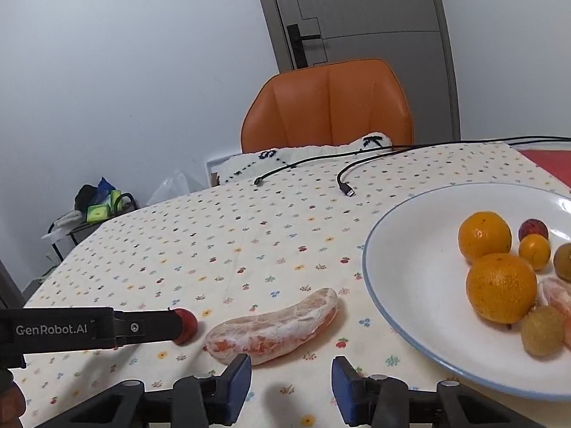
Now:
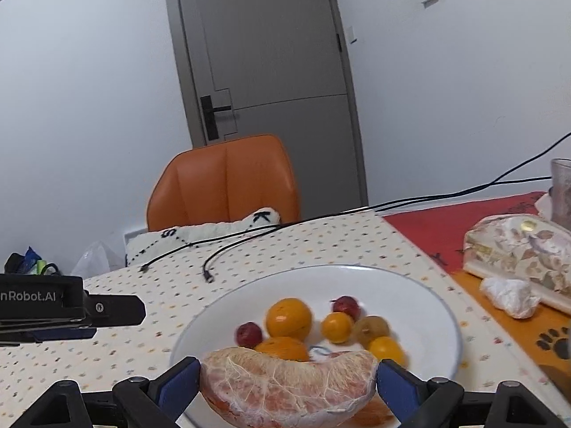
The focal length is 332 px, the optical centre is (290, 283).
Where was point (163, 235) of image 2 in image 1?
[261, 157]
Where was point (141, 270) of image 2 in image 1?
[255, 183]
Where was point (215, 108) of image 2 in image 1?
[303, 37]
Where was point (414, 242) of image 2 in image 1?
[560, 179]
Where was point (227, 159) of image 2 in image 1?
[330, 81]
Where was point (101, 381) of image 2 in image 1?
[229, 307]
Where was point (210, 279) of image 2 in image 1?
[350, 192]
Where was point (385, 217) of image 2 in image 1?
[520, 151]
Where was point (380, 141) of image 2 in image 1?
[477, 82]
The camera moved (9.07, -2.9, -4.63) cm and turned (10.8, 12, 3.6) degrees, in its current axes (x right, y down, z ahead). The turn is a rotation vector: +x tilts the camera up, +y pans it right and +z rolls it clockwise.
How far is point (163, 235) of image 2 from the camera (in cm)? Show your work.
In image 1: (261, 157)
Lens distortion: too large to triangulate
Estimated depth ≈ 87.5 cm
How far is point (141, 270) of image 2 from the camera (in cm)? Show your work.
In image 1: (255, 183)
Lens distortion: too large to triangulate
Estimated depth ≈ 50.9 cm
